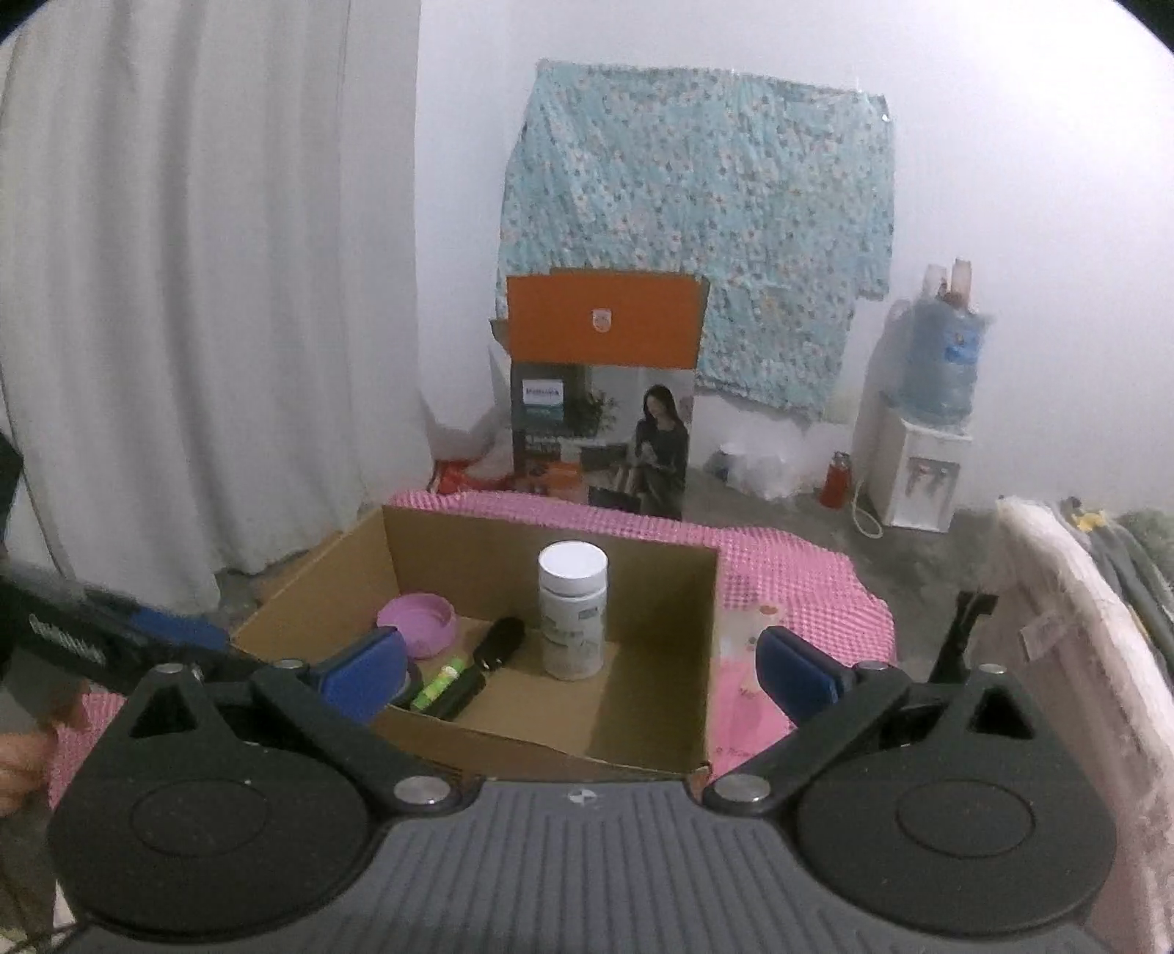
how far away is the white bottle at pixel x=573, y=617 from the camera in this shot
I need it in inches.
15.2 in

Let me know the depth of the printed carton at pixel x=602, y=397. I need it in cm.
121.1 cm

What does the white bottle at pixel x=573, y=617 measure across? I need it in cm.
4.9 cm

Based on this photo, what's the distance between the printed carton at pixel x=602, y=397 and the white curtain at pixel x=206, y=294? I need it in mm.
953 mm

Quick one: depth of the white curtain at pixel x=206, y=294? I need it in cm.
94.3 cm

